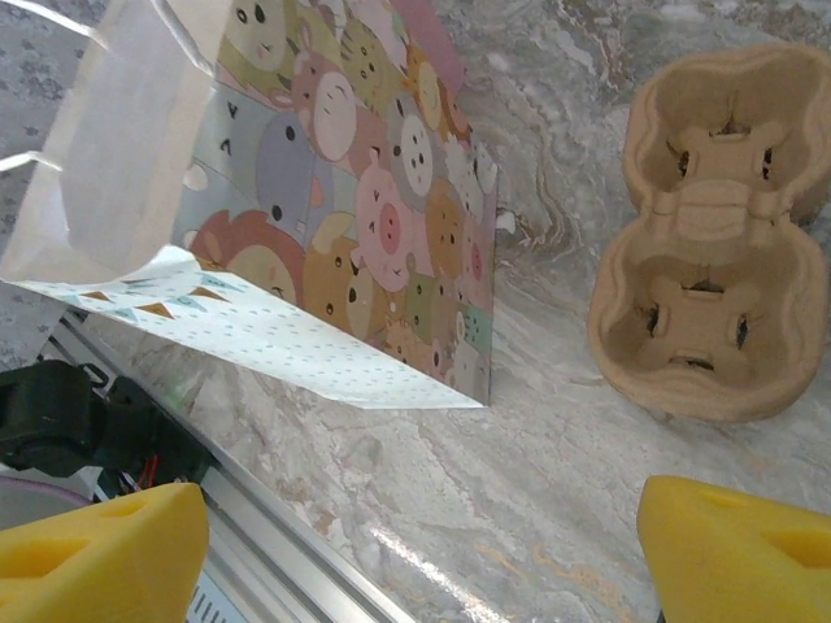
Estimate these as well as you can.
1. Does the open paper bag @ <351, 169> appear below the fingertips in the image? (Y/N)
N.
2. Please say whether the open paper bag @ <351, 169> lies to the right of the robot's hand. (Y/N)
N
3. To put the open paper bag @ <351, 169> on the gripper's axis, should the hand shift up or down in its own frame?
Shift up.
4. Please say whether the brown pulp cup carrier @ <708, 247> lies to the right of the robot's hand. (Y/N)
Y
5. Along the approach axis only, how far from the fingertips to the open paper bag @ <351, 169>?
Around 0.171 m to go.
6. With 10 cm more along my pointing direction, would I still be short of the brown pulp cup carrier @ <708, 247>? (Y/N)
Y
